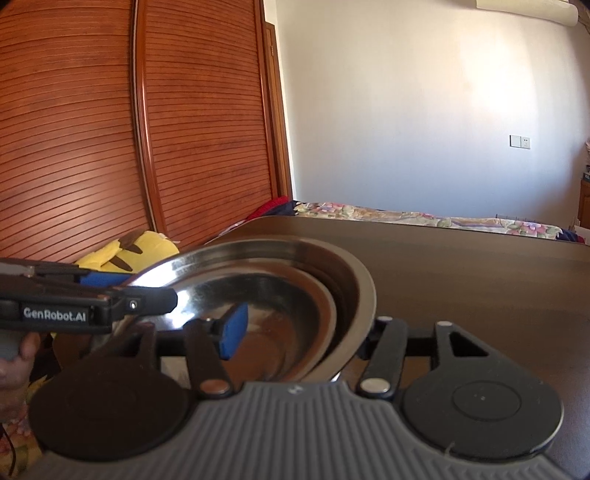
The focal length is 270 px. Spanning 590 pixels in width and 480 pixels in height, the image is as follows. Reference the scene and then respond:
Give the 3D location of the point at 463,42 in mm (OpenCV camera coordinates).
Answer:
(1191, -1421, 1260)

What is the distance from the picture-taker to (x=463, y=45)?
1.273m

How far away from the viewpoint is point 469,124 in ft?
4.914

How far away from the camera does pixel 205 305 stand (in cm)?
17.6

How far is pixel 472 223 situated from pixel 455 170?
0.801 meters

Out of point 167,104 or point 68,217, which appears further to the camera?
point 167,104

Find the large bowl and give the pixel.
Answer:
(360, 292)

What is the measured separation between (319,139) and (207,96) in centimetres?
136.5

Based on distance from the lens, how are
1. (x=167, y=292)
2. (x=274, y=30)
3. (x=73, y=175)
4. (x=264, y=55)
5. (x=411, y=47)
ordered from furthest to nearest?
(x=274, y=30)
(x=411, y=47)
(x=264, y=55)
(x=73, y=175)
(x=167, y=292)

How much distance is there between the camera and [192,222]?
3.227ft

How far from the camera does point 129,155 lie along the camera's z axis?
2.396 ft

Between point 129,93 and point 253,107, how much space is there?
0.627m

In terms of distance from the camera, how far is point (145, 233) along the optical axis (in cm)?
71.7

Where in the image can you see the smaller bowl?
(295, 318)

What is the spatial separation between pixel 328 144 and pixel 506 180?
4.771 ft

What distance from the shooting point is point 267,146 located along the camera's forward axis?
1289 mm

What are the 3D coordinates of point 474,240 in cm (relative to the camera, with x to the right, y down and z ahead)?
(25.5, 0.0, 32.8)

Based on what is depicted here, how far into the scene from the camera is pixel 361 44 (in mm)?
1662

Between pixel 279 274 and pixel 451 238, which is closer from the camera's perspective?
pixel 279 274
